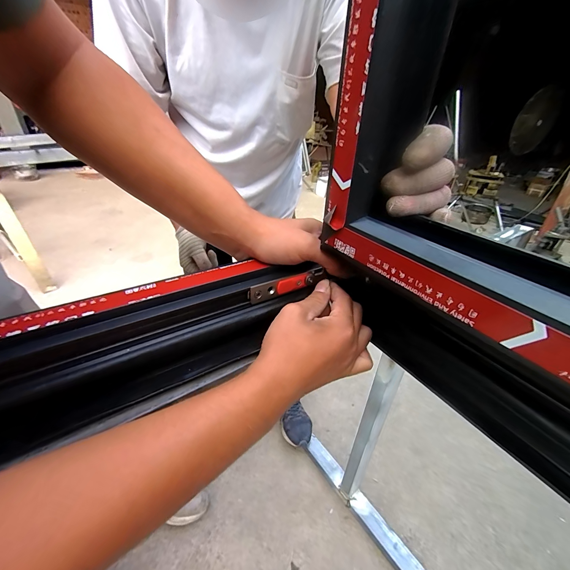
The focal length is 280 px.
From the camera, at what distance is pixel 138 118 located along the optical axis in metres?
0.269

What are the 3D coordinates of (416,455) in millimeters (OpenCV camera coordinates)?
(503, 650, 1073)

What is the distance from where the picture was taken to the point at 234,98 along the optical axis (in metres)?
0.528

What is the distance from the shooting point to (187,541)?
0.827m

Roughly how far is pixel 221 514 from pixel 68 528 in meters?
0.961

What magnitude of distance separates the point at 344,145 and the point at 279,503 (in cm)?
109.0

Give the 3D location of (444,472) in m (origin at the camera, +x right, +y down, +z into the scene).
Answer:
(0.583, 0.684, 1.025)

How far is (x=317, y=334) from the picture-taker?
0.811ft

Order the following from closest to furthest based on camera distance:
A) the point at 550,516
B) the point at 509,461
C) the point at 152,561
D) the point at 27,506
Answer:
the point at 27,506 → the point at 152,561 → the point at 550,516 → the point at 509,461

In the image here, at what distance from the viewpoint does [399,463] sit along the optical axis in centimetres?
104.7

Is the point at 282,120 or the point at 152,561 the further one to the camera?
the point at 152,561

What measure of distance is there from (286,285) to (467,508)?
114.8 centimetres

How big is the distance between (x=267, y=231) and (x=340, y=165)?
0.100 meters

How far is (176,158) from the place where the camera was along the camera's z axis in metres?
0.275

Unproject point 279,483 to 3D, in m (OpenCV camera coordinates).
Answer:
(-0.019, 0.684, 0.967)

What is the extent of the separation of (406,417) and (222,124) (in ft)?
4.195

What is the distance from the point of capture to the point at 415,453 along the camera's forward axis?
107.7 centimetres

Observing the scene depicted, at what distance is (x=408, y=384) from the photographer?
1356 millimetres

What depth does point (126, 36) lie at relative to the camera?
0.486m

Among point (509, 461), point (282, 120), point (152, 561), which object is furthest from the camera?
point (509, 461)

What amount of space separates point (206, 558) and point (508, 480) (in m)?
1.049

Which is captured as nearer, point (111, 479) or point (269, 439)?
point (111, 479)

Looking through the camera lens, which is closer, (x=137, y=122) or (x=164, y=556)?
(x=137, y=122)
